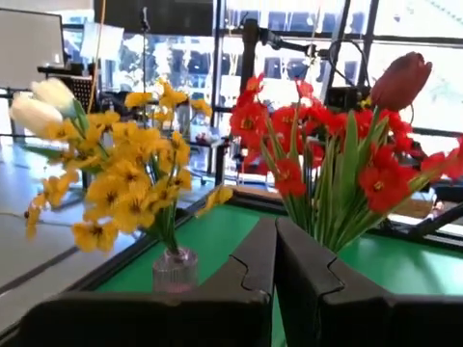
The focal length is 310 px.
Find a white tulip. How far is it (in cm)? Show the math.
Location: (35, 114)
Edges: (28, 129), (41, 102)
Apparent span = √((41 − 28)² + (129 − 102)²) = 30 px
Actual span ≈ 3.0 cm
Depth = focal length × actual span / apparent span = 310 × 3.0 / 30 = 31.0 cm
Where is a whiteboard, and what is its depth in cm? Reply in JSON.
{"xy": [7, 39], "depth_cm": 333.8}
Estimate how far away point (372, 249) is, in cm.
66.1
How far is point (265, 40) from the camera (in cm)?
115.6
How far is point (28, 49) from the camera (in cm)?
334.0
